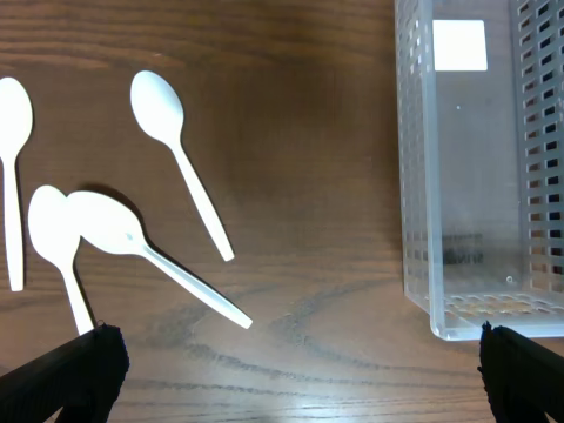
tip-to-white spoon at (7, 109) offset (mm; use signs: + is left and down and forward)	230, -13, 232
